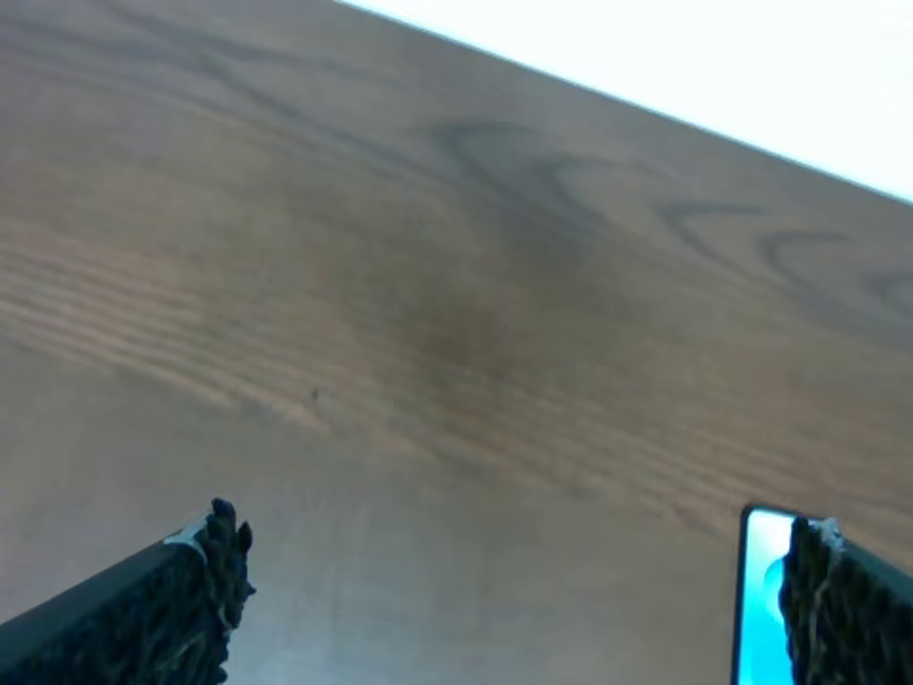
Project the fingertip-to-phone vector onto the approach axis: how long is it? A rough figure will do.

Approximately 21 centimeters.

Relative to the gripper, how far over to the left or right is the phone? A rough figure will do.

Right: 16 centimeters.

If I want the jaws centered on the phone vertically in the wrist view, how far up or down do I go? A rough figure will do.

Down: 29 centimeters.

